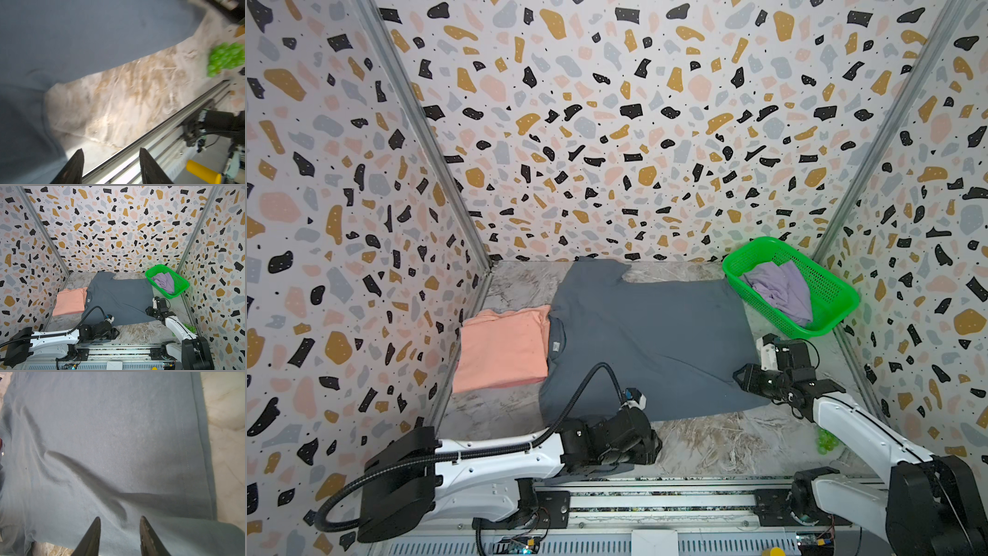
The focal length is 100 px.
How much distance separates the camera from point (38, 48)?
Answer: 10.4 centimetres
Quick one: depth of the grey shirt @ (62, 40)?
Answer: 11.7 centimetres
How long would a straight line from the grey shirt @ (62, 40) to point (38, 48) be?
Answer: 2.7 centimetres
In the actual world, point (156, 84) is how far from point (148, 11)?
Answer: 12.7 centimetres
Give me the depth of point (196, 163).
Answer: 27.9 centimetres
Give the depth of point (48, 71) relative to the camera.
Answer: 11.0 centimetres
